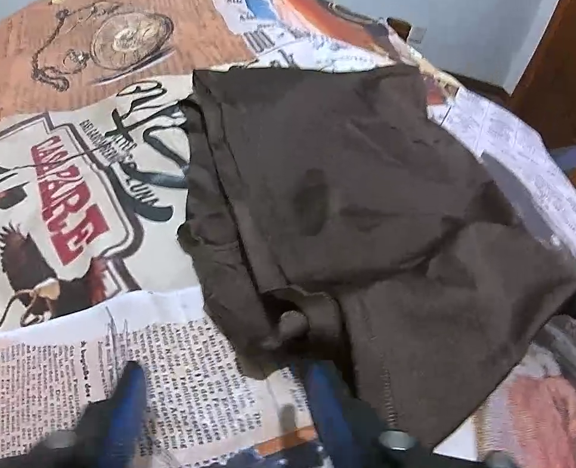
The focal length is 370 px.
Q1. the spot at column 486, row 164 further than 20 centimetres from cam
Return a boolean.
A1. true

Q2. If I'm looking through this camera, how far away is the spot at column 300, row 378? Answer in cm. Answer in a sentence.
A2. The spot at column 300, row 378 sits about 16.2 centimetres away.

Q3. Does the spot at column 536, row 184 lie farther from the camera than the spot at column 194, row 6? Return a boolean.
A3. false

Q4. Out of the spot at column 437, row 134 and the spot at column 77, row 402, which is closer in? Answer in a sentence.
A4. That's the spot at column 77, row 402.

Q5. Please estimate how far the spot at column 486, row 164 lies from the spot at column 92, row 69. Answer in cm. Answer in a sentence.
A5. I get 50.5 centimetres.

Q6. Find the distance between the spot at column 92, row 69 and the camera. Answer in cm. Tell me briefly.
A6. 42.8 centimetres, roughly.

